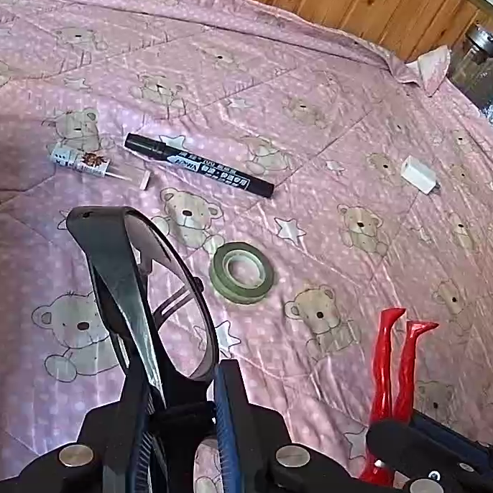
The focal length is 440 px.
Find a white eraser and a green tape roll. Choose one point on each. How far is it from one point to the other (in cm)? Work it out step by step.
White eraser: at (419, 174), depth ≈ 46.5 cm
Green tape roll: at (241, 272), depth ≈ 32.0 cm
Offset in the image plane ≈ 26.2 cm
Depth offset = 46.5 - 32.0 = 14.5 cm
Total distance = √(offset in the image plane² + depth offset²) = √(26.2² + 14.5²) = 29.9 cm
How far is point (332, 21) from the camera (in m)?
0.620
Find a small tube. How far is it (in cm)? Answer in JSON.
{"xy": [97, 162], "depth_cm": 33.5}
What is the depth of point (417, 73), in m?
0.687
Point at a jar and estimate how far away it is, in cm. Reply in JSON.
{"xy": [480, 47], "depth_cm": 57.9}
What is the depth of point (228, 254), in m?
0.320
